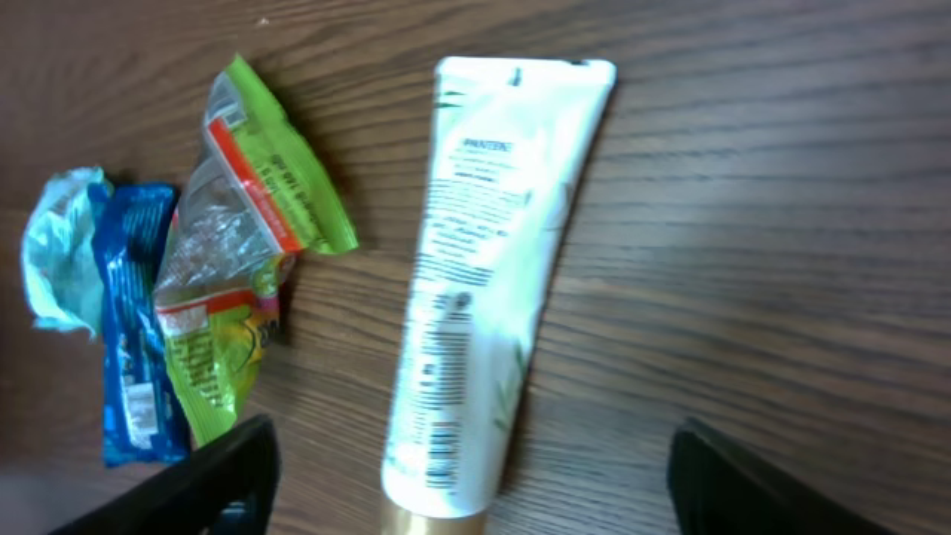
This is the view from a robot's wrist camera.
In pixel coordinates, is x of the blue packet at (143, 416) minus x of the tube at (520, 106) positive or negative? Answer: negative
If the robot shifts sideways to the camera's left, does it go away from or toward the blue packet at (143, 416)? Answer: toward
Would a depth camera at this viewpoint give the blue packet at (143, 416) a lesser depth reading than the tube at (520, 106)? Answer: no
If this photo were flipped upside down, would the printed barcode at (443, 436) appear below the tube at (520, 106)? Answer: no
